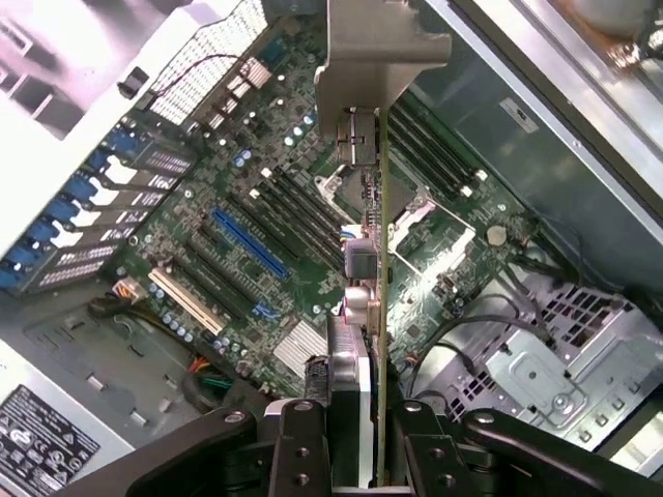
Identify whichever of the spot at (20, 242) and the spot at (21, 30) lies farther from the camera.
the spot at (21, 30)

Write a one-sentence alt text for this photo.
A black gripper holds an expansion card over the green circuit board inside an open computer case.

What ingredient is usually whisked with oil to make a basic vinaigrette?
Vinegar

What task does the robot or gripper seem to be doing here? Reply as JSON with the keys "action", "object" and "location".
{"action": "inserting or removing", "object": "expansion card", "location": "open computer case"}

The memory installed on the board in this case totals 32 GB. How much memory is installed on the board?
32 GB

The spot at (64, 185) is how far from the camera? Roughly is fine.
approx. 0.24 m

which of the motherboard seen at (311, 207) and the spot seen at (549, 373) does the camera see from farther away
the motherboard

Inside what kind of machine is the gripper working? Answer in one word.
Computer

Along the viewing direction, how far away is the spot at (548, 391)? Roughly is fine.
approx. 0.33 m

